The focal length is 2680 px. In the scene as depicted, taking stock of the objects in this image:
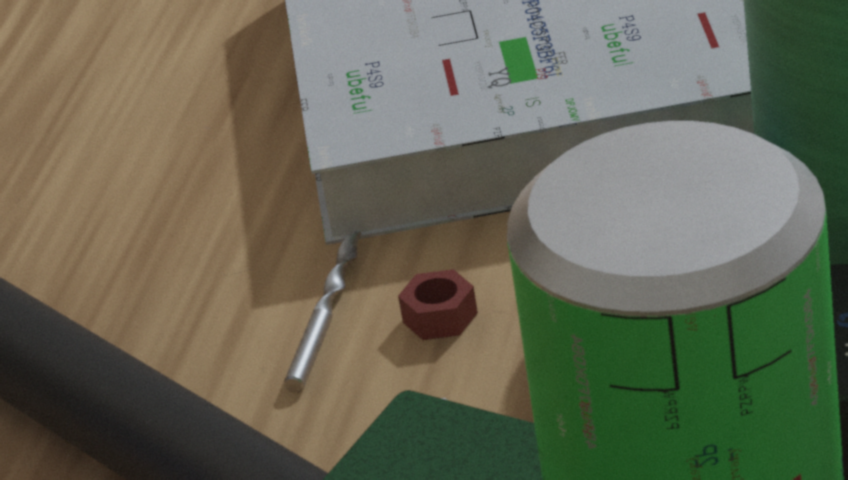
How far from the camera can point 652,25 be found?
70.4 centimetres

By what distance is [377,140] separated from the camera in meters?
0.68

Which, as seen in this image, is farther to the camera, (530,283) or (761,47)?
(761,47)

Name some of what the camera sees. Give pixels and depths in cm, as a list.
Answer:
- nut (438, 304): 64.1 cm

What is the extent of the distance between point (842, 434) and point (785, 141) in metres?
0.08

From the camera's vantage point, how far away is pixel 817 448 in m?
0.46

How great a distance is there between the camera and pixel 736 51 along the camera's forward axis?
0.69 metres

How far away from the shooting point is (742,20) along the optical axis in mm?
700

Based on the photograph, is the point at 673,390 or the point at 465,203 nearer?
the point at 673,390

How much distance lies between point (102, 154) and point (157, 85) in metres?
0.04

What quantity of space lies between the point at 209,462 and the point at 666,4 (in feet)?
0.67

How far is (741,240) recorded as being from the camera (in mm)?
431

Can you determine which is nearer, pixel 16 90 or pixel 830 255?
pixel 830 255

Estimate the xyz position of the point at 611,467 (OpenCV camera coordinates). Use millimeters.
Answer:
(31, 38, 448)

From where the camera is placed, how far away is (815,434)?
0.45 meters

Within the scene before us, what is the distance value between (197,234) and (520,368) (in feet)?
0.36

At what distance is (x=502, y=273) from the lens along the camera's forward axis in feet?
2.17

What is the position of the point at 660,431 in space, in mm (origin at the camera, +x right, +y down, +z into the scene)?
(39, 31, 440)
